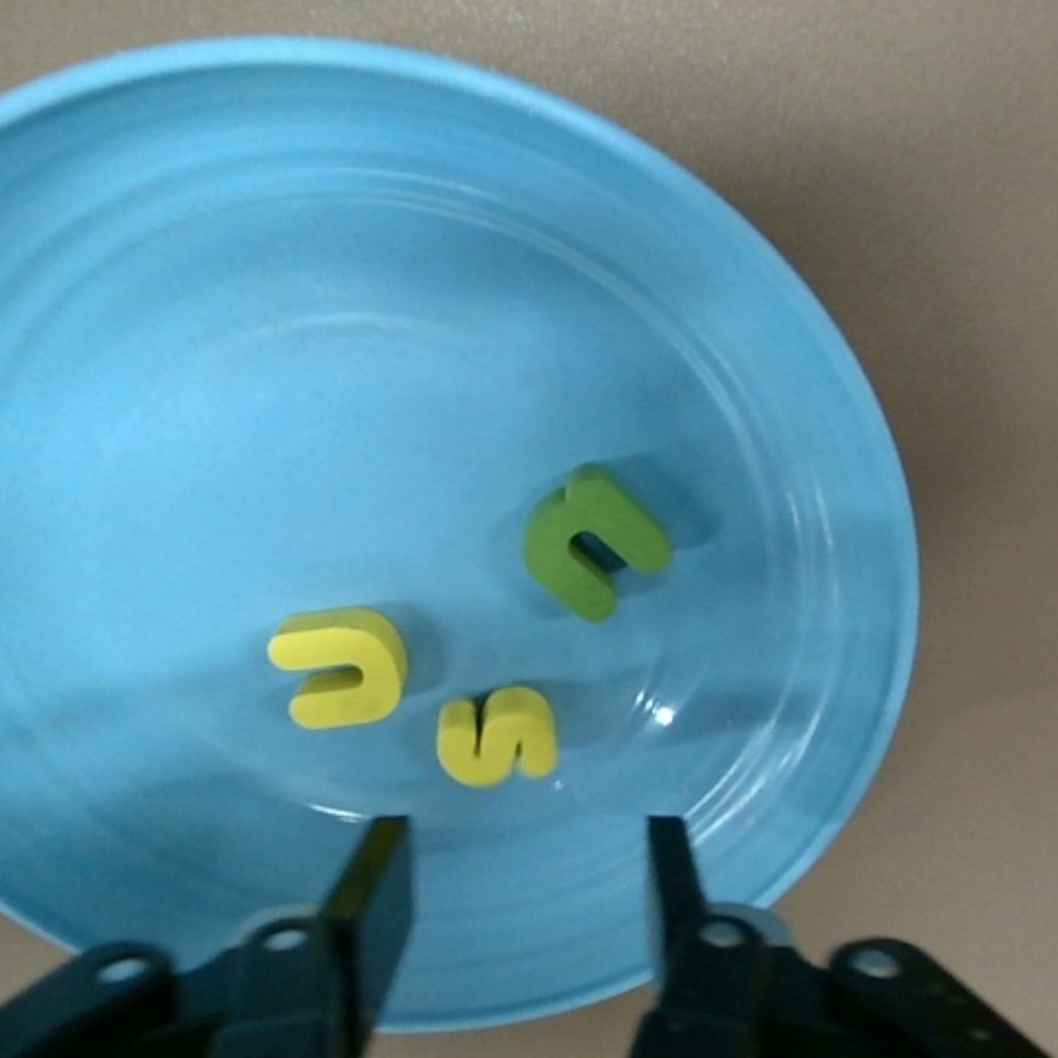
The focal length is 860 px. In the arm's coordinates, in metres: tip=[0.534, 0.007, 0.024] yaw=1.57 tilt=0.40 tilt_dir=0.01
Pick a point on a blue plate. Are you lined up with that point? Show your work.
Blue plate: pixel (252, 329)
Where the gripper would land: (530, 780)
Gap right in the picture ~ -0.044 m
Gap up in the picture ~ 0.097 m
Picture right, in the arm's axes = (cos(yaw), sin(yaw)) = (cos(1.57), sin(1.57)) = (0.001, 1.000)
Picture up, in the arm's axes = (-sin(yaw), cos(yaw)) = (-1.000, 0.001)
Move = gap right * picture right + gap up * picture up = -0.044 * (0.001, 1.000) + 0.097 * (-1.000, 0.001) = (-0.097, -0.044) m
New position = tip + move = (0.534, 0.007) + (-0.097, -0.044) = (0.437, -0.037) m
Length of the move = sqrt((-0.097)**2 + (-0.044)**2) = 0.107 m
Lined up (within 0.02 m)? 0.107 >= 0.02, so no
